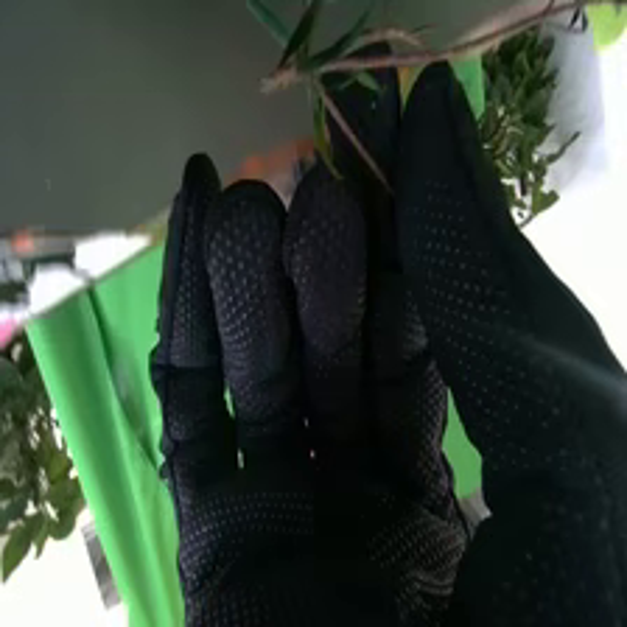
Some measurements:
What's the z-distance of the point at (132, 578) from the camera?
142.4cm.

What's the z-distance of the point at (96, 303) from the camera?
131.2cm.

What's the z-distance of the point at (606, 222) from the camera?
307.7cm.

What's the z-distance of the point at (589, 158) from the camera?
307.8cm.

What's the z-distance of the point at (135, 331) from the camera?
133.3cm.

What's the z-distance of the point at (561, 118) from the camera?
320.2cm.

